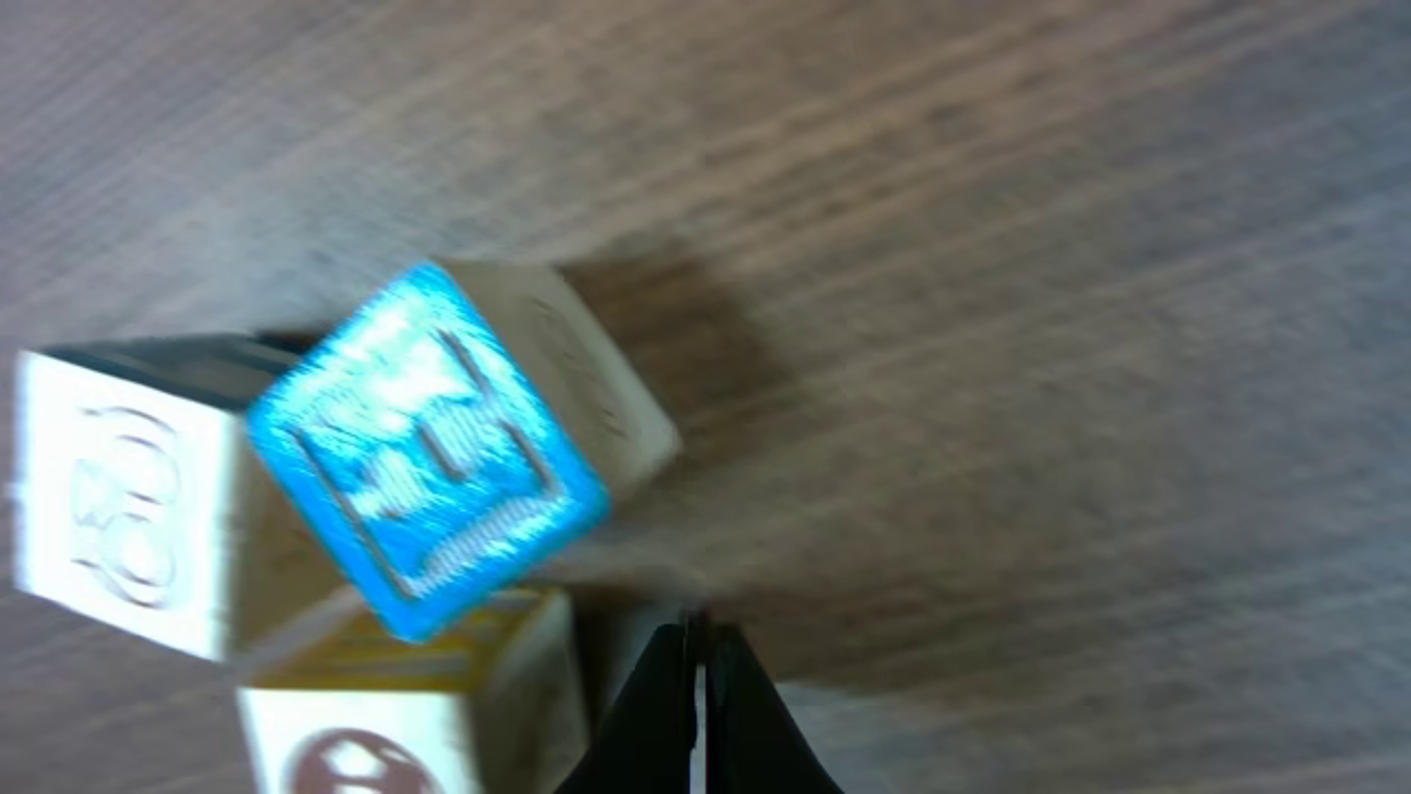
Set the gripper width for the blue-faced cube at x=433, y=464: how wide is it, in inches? 1.5
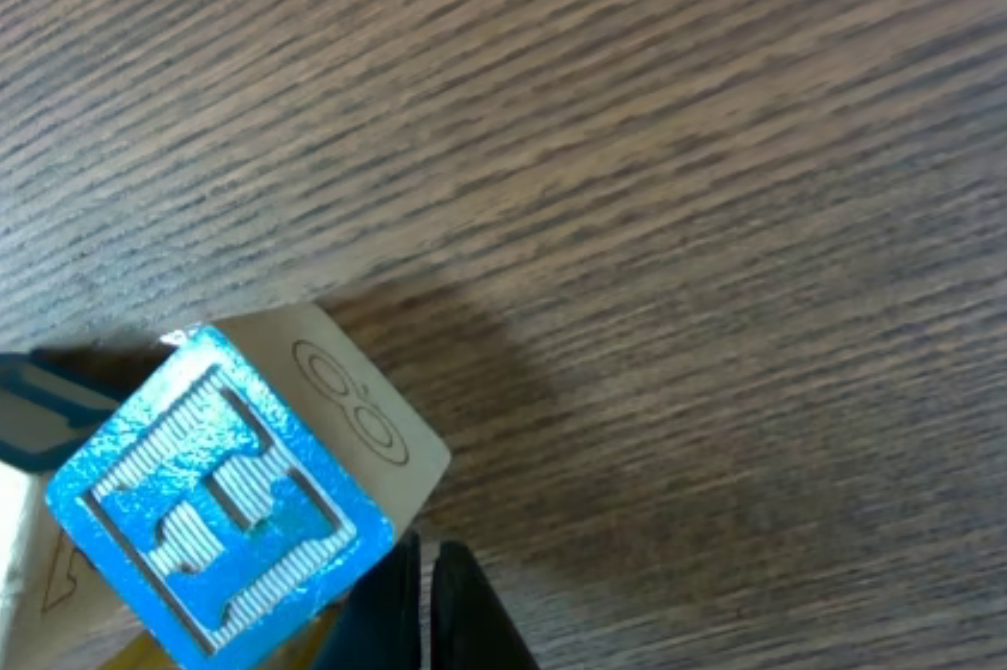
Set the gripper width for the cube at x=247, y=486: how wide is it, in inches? 1.5
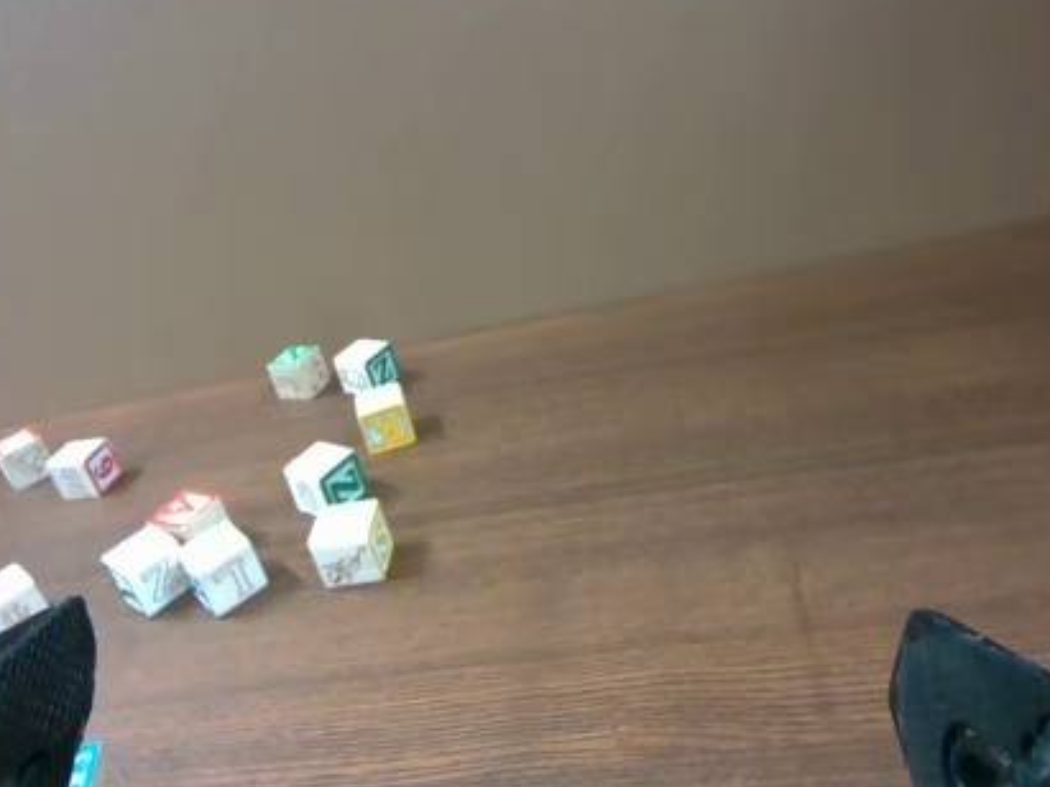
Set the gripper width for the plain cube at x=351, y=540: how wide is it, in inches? 1.6
